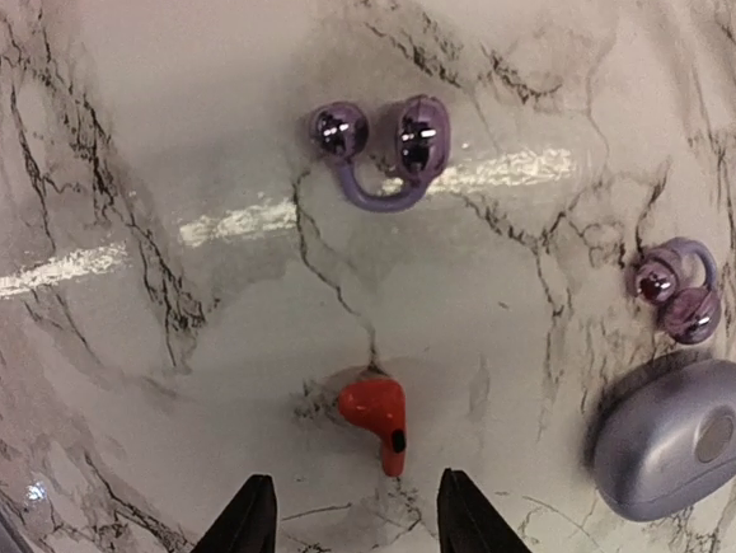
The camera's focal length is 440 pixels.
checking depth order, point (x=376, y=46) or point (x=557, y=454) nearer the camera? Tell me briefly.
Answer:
Closer: point (x=376, y=46)
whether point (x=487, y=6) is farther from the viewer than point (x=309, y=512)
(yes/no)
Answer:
no
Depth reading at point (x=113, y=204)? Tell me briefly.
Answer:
Somewhere near 9.5 centimeters.
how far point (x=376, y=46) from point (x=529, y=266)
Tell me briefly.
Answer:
About 6.4 centimeters.
